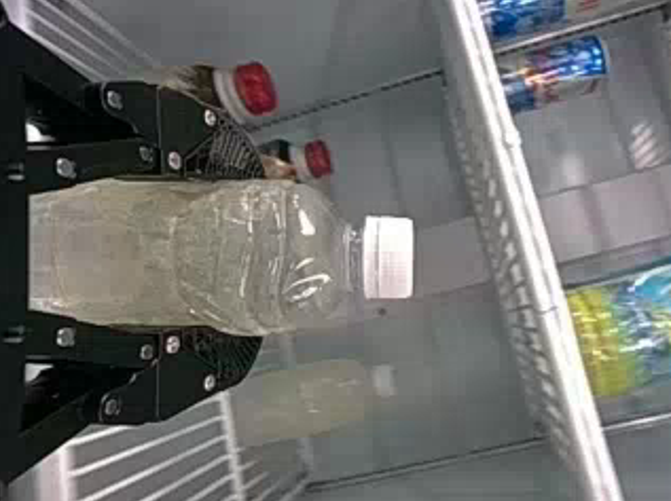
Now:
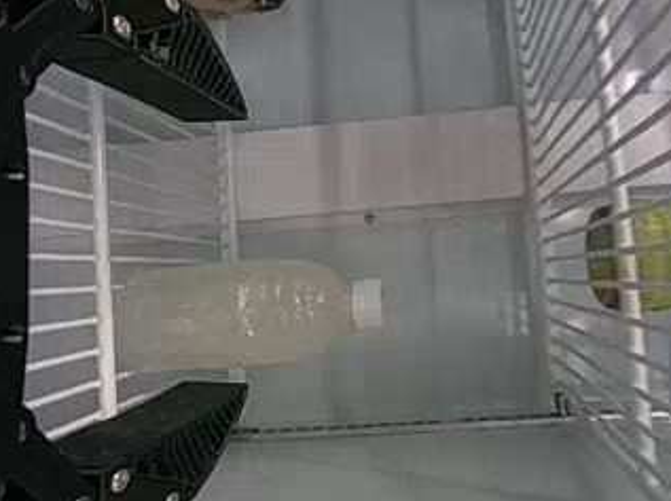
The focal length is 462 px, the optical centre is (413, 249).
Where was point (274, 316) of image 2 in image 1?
[326, 398]
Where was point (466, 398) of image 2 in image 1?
[475, 436]
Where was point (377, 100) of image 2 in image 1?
hidden
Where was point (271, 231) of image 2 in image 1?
[315, 332]
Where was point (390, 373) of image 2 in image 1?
[416, 425]
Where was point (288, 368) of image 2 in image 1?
[341, 433]
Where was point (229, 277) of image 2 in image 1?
[295, 377]
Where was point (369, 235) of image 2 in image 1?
[384, 325]
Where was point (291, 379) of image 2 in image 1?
[344, 440]
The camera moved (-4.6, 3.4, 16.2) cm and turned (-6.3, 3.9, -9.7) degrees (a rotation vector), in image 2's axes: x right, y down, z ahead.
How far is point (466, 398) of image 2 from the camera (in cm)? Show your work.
Match in image 1: (475, 436)
Lens distortion: small
Corrected for the turn = (475, 436) rotated by (6.3, -3.9, 9.7) degrees = (415, 383)
Parallax in x = 415 − 466 = -51 px
Pixels from centre = 415 − 413 = 2 px
Depth = (focal length × move right − pixels from centre × move ahead) ÷ parallax = (462 × (-4.6) − 2 × 16.2) ÷ (-51) = (-2125.2 − 32.4) ÷ (-51) = -2157.6 ÷ (-51) = 42.3 cm
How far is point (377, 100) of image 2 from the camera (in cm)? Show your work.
Match in image 1: hidden, so can't triangulate
Estimated depth ≈ 44.4 cm
